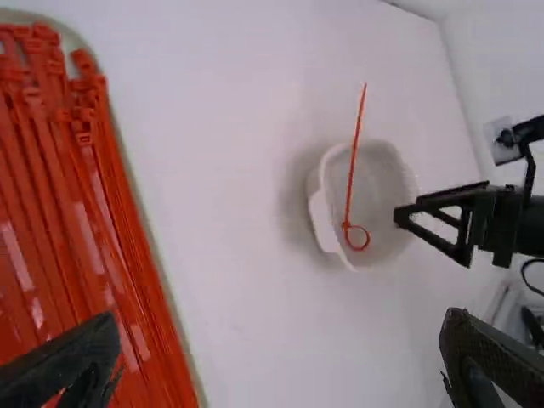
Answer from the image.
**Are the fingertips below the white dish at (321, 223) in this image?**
Yes.

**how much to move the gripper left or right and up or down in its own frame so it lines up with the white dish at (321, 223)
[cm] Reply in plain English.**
You'd move 4.0 centimeters right and 8.1 centimeters down.

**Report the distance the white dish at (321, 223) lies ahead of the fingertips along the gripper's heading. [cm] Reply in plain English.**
20.7 centimeters in the pointing direction.

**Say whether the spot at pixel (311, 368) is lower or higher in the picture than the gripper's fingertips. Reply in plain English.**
In the picture, the spot at pixel (311, 368) appears lower than the gripper's fingertips.

